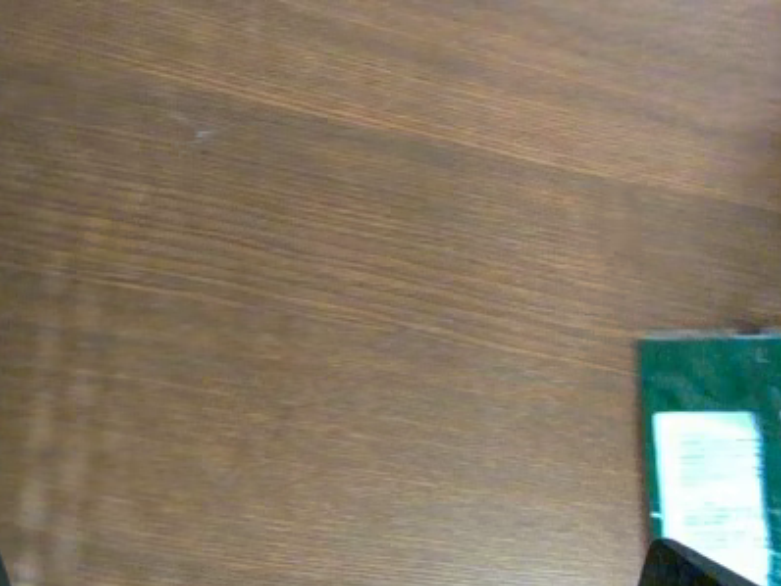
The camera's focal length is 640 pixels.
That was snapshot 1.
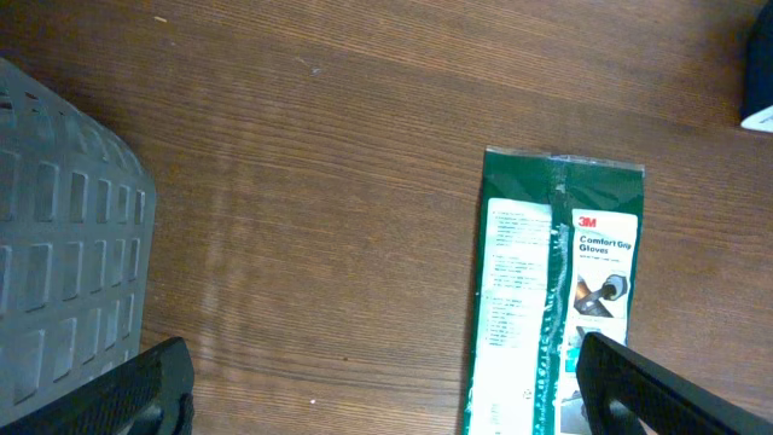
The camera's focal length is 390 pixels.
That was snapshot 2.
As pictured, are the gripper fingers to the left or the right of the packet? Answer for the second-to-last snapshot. left
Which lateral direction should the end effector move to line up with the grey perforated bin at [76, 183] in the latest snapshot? left
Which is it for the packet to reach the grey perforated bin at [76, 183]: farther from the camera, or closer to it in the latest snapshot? closer
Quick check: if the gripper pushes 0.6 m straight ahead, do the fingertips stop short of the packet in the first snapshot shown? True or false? False.
